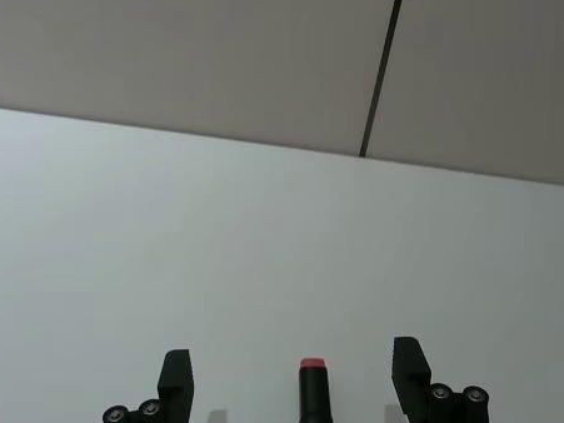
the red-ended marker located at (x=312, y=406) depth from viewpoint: 21.1cm
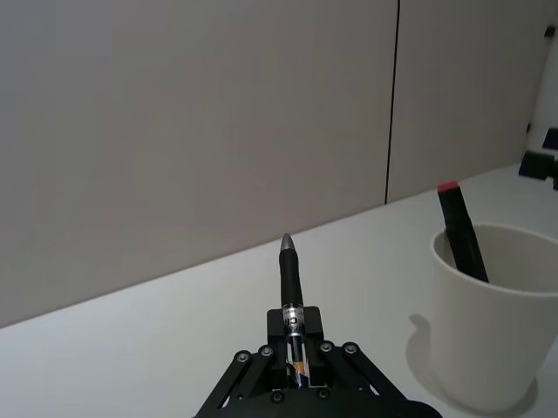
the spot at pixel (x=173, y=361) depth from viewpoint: 29.7cm
